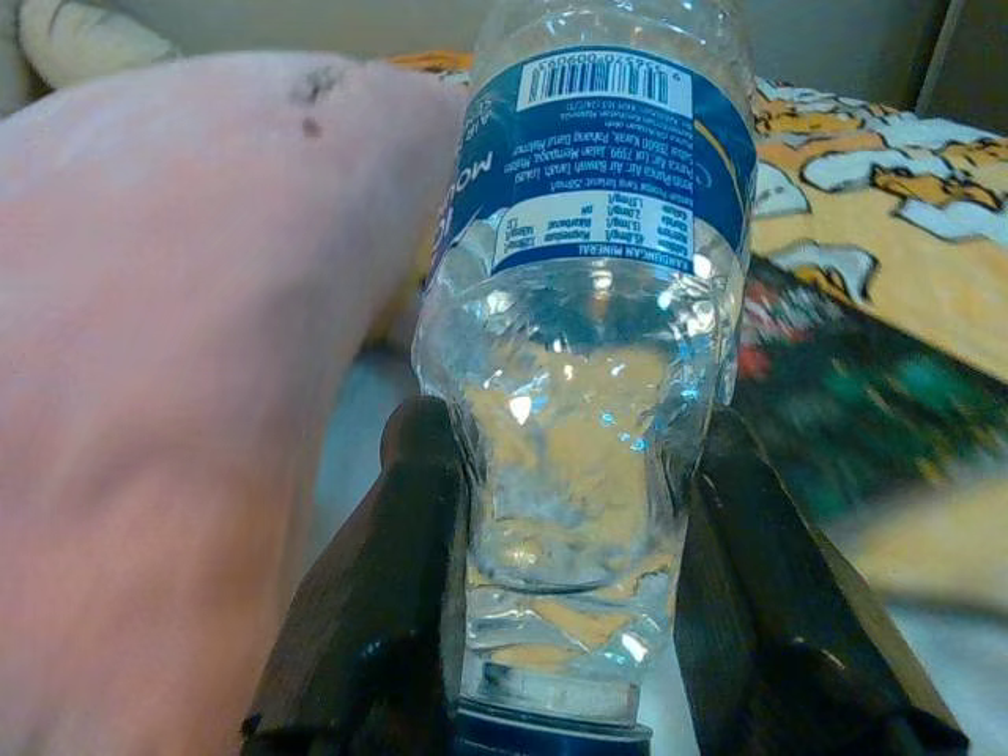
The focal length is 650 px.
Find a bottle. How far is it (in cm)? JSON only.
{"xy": [575, 339], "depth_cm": 9.1}
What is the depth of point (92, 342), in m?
0.175
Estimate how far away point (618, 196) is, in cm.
9.4
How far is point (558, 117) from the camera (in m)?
0.101
